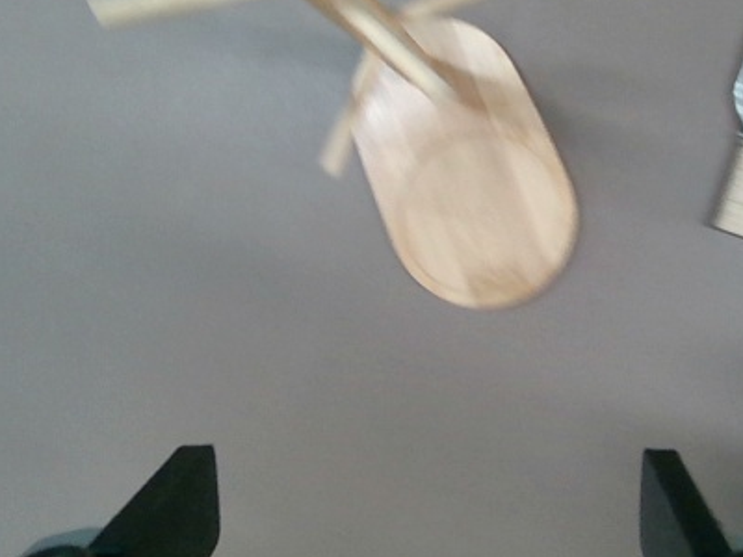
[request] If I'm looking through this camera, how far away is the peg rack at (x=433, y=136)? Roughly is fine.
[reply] 0.53 metres
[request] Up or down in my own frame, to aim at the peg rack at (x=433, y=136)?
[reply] Up
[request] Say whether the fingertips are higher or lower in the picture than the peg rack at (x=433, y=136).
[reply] Lower
